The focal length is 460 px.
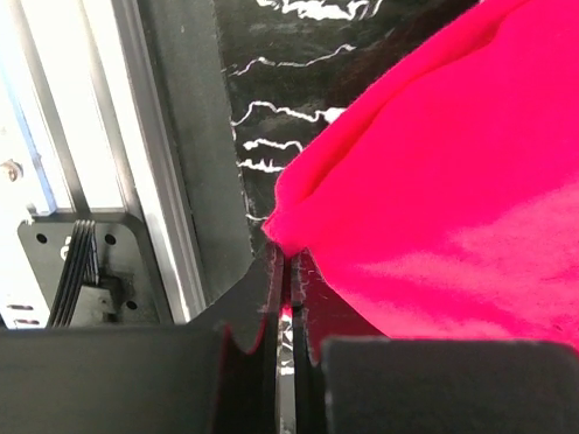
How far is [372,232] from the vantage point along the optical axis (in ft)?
0.52

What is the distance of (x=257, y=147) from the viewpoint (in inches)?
7.66

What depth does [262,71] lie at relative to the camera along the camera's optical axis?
7.03 inches

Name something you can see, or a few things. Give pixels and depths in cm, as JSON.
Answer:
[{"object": "red cloth", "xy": [503, 148], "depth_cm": 14.8}, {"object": "metal rail", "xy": [147, 148], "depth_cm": 20.6}]

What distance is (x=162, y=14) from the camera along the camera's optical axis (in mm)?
179

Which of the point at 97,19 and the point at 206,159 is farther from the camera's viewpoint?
the point at 206,159

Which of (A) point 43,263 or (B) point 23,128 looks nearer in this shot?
(B) point 23,128

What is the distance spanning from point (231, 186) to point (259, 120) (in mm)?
39

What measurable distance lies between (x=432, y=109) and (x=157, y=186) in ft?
0.43

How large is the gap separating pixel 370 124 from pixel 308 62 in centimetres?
4.2

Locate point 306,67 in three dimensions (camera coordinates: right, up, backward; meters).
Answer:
(0.007, 0.058, -0.174)

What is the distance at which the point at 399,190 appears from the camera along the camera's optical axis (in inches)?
6.08

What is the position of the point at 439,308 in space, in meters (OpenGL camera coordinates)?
(0.056, -0.034, -0.172)

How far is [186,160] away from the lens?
8.54 inches

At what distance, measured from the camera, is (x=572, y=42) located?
0.13 metres

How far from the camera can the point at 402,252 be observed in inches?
6.42

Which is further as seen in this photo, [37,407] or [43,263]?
[43,263]

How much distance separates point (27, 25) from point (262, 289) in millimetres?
163
